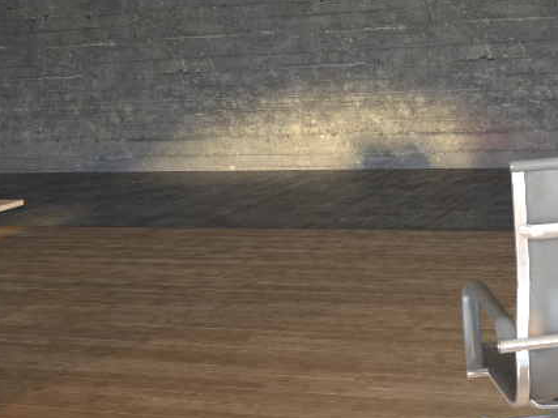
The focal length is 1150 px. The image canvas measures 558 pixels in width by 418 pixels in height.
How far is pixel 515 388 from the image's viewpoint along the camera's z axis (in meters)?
2.66

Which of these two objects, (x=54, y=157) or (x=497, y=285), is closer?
(x=497, y=285)

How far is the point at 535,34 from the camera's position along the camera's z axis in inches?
371

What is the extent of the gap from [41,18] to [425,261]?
6656 mm

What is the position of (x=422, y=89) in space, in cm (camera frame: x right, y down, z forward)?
(125, -103, 997)

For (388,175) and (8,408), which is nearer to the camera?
(8,408)

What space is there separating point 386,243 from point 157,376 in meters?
2.37

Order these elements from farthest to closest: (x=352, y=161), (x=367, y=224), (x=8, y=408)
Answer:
(x=352, y=161), (x=367, y=224), (x=8, y=408)

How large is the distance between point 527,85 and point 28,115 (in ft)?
16.9

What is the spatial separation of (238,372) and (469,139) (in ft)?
18.7

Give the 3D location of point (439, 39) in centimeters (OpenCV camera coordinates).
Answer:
(138, -145, 982)

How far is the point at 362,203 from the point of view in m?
8.60

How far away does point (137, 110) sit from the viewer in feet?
37.1

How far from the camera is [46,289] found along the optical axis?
6319mm

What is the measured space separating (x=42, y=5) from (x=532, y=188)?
9.75 meters

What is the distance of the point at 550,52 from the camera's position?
941 centimetres

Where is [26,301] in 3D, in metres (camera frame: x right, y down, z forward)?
(-1.25, 0.44, 6.10)

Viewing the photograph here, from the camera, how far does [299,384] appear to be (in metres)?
4.38

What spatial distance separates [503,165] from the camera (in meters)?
9.78

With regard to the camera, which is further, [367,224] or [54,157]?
[54,157]

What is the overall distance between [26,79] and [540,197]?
32.5 feet

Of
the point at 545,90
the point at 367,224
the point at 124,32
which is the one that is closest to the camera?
the point at 367,224

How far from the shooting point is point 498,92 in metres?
9.67
